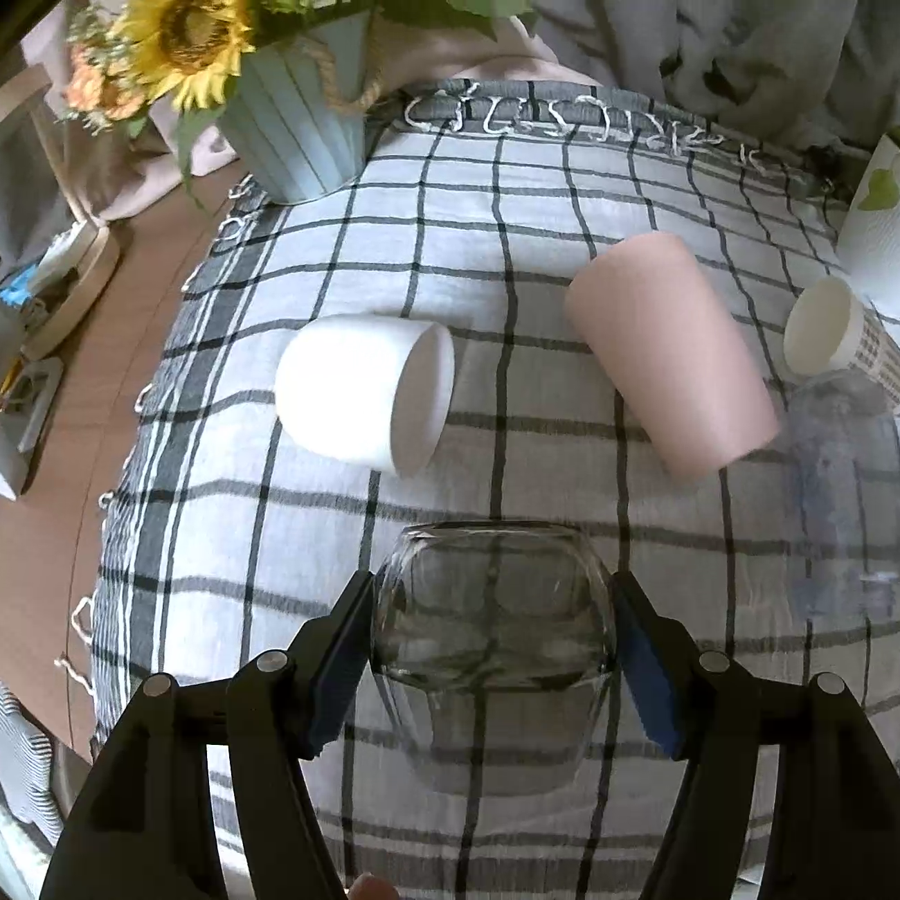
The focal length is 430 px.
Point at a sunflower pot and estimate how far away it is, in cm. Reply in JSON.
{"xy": [298, 148], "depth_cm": 23.2}
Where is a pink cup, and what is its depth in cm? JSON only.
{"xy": [644, 307], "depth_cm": 16.6}
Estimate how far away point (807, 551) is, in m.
0.185
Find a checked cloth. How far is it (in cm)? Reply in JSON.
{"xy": [480, 204], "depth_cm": 27.8}
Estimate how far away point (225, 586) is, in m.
0.184
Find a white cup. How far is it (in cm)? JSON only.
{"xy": [360, 385], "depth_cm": 15.1}
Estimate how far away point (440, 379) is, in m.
0.200
